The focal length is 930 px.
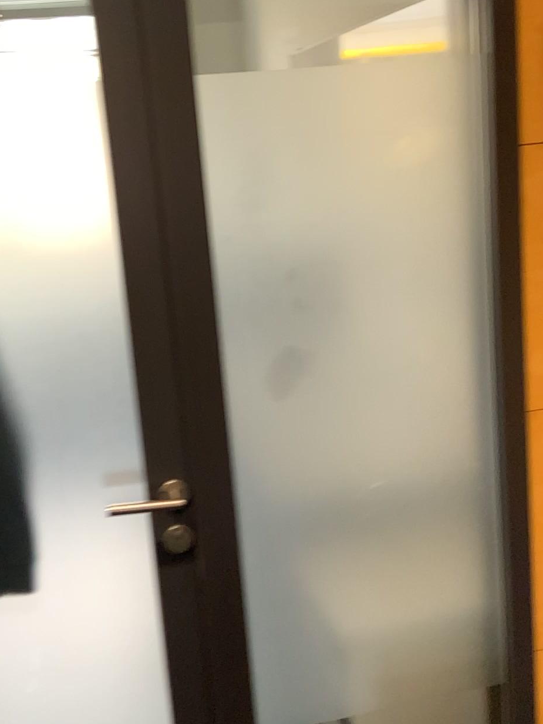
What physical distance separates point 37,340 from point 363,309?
578 millimetres

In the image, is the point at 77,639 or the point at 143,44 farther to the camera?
the point at 77,639

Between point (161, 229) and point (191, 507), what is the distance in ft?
1.61

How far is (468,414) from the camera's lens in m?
1.80

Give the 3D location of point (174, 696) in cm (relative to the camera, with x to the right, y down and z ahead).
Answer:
(-18, 62, 175)

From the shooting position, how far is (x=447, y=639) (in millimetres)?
1989

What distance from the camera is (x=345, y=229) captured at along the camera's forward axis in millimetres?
1656

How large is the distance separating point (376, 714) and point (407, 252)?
1.00 meters

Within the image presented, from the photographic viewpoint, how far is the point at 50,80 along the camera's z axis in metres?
1.50

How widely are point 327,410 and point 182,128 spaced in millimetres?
568

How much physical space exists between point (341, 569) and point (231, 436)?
0.35 m

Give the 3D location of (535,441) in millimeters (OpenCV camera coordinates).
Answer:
(510, 153, 1821)

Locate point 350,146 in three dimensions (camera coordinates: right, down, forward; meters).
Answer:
(0.14, -0.38, 1.63)

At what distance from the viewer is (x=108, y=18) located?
4.81 feet

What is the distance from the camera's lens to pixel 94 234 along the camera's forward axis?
1.56 m

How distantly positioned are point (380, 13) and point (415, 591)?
7.26 feet

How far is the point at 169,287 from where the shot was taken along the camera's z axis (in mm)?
1569

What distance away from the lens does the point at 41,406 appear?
1.60 meters

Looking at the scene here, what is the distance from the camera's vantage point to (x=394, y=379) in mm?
1740
